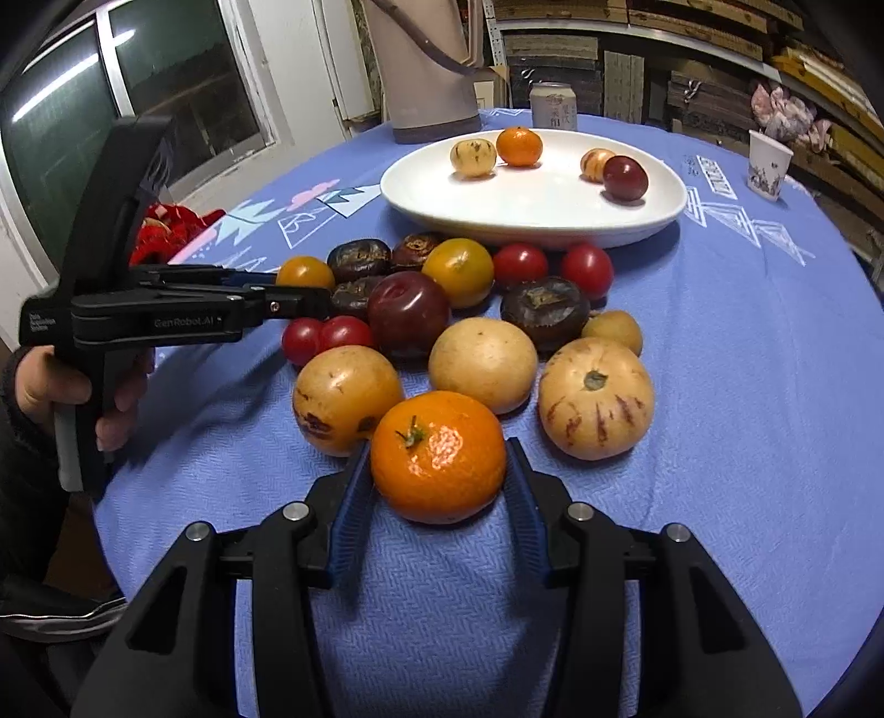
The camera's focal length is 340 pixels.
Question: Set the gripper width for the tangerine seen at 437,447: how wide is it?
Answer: About 1.7 in.

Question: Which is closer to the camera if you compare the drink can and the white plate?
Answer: The white plate.

